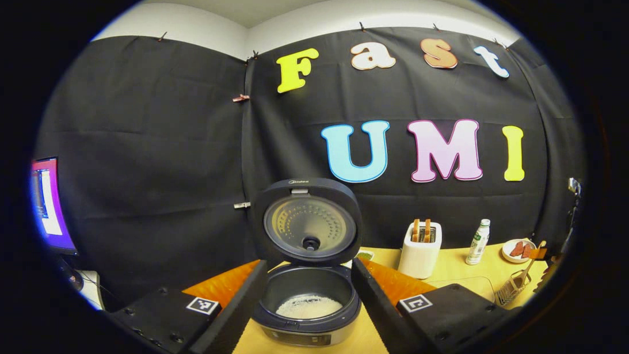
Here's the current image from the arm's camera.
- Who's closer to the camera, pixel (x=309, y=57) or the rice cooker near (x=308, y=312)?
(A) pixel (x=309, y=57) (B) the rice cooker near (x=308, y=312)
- (B) the rice cooker near (x=308, y=312)
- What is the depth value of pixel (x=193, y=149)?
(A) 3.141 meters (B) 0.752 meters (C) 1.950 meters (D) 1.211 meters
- (B) 0.752 meters
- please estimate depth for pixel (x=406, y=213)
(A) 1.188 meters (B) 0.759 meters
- (B) 0.759 meters
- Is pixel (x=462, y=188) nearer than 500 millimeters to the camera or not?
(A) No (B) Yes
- (A) No
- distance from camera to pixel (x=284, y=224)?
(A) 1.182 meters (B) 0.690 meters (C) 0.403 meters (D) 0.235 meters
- (C) 0.403 meters
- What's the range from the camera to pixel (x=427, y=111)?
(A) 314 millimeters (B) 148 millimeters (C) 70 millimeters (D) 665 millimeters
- (D) 665 millimeters
